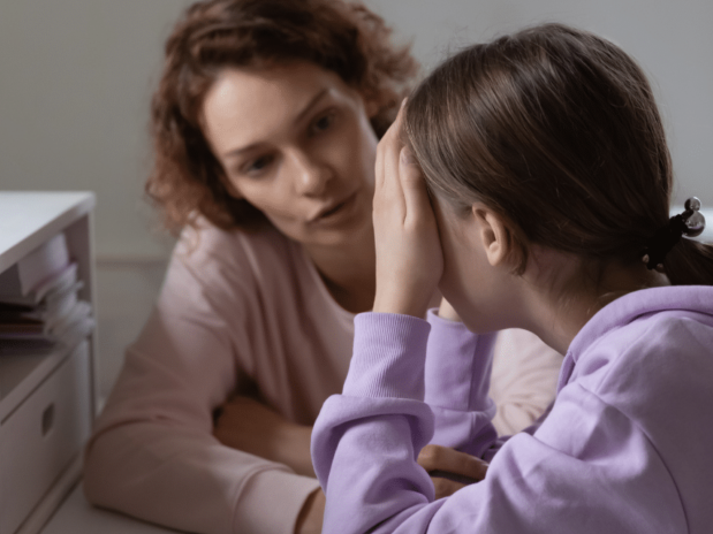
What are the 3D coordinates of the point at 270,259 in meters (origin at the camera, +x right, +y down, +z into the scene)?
(-0.12, -0.01, 1.46)

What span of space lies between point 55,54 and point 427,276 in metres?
1.19

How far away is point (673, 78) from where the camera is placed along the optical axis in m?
1.81

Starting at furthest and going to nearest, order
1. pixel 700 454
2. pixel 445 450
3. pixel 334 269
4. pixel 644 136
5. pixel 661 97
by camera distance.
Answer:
pixel 661 97 → pixel 334 269 → pixel 445 450 → pixel 644 136 → pixel 700 454

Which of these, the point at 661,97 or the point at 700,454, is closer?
the point at 700,454

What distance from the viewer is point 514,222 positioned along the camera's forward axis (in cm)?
81

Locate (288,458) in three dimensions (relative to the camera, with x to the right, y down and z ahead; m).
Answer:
(-0.09, 0.25, 1.30)

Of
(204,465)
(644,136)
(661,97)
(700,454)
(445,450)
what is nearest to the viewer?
(700,454)

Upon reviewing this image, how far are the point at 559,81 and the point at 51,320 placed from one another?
0.75m

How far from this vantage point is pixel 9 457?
112 centimetres

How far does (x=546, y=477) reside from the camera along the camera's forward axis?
2.31 ft

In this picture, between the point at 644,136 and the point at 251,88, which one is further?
the point at 251,88

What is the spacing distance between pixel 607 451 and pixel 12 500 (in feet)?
2.35

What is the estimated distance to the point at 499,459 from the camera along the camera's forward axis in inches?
29.3

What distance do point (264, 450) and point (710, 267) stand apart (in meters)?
0.69

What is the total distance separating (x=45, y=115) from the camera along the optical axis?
187 centimetres

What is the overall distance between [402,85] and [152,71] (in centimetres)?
48

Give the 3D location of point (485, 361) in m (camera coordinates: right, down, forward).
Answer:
(0.14, 0.10, 1.09)

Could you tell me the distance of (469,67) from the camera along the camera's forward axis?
845 mm

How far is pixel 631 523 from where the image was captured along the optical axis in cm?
68

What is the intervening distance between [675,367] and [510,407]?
0.58 meters

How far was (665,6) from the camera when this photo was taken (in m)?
1.79

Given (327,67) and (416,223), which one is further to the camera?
(327,67)
